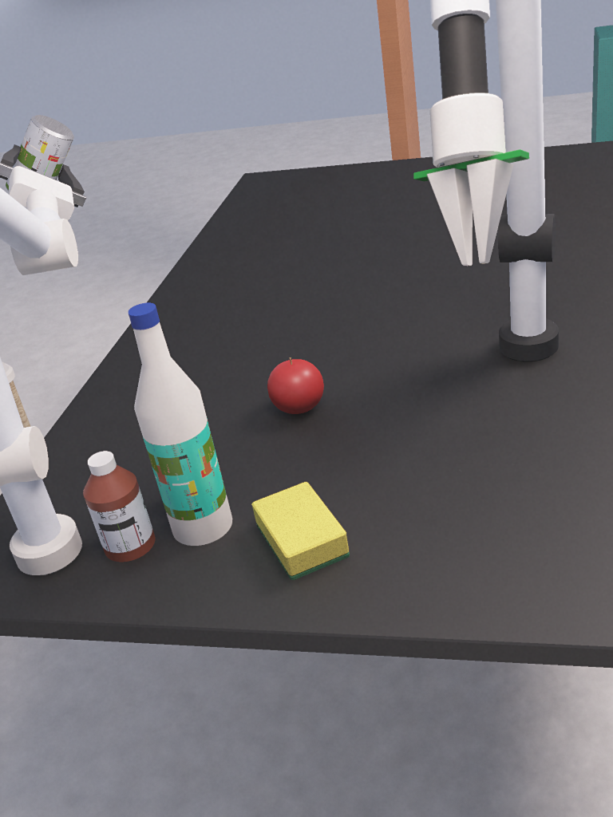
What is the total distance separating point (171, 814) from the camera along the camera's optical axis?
4.984ft

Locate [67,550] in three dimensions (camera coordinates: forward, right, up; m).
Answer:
(1.041, -0.288, -0.171)

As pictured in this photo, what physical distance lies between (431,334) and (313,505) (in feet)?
1.595

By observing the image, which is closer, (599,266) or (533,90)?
(533,90)

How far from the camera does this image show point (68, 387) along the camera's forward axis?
2902 mm

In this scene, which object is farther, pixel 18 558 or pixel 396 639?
pixel 18 558

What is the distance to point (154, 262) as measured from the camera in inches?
147.02

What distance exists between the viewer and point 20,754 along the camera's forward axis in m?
1.675

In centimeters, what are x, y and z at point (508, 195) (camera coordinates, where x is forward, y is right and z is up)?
(116.4, 27.2, 28.7)

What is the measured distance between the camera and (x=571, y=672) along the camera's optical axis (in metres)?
1.642

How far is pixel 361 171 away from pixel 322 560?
1.412 meters

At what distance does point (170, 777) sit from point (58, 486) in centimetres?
69.2

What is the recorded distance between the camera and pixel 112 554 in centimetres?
103.9

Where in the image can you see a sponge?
(300,530)

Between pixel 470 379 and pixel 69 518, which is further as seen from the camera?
pixel 470 379

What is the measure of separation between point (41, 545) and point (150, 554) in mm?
129

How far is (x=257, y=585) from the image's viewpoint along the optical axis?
973 mm

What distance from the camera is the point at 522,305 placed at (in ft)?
4.111
